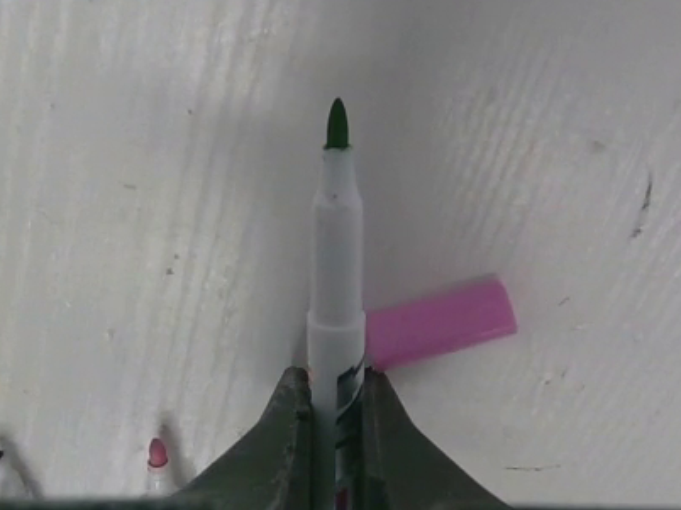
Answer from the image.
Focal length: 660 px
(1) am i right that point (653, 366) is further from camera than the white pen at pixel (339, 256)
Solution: yep
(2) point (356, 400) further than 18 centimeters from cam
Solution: nope
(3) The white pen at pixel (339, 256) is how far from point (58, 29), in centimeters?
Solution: I'd say 6.6 centimeters.
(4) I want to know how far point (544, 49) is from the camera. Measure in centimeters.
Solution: Approximately 12.1 centimeters.
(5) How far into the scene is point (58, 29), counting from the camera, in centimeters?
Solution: It's roughly 12.2 centimeters from the lens.
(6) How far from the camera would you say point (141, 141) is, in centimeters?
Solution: 12.9 centimeters.
